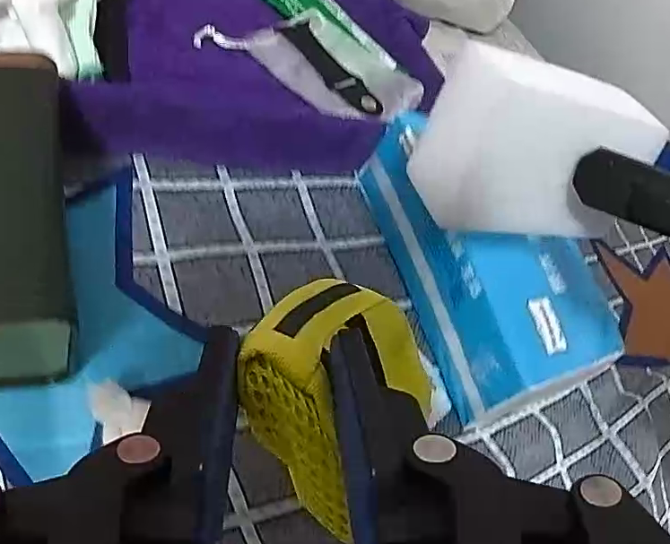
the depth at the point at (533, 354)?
227 mm
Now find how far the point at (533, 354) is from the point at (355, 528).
166 mm
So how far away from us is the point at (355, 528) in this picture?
83 mm
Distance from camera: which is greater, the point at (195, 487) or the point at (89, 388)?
The point at (89, 388)
